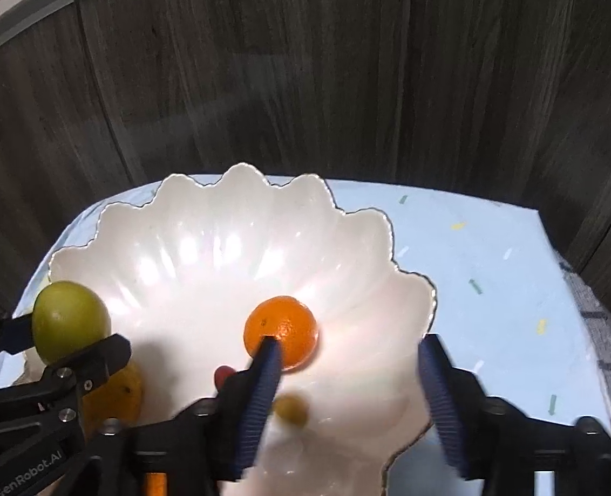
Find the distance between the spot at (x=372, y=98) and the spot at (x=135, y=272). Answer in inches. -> Around 16.6 in.
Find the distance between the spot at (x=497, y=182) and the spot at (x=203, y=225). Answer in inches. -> Around 13.5 in.
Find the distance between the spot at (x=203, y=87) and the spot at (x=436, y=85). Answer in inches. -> Around 12.5 in.
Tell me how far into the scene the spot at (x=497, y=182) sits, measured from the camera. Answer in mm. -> Around 362 mm.
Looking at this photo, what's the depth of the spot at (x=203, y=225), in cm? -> Around 26.8 cm.
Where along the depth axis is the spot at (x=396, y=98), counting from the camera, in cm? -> Around 49.4 cm.
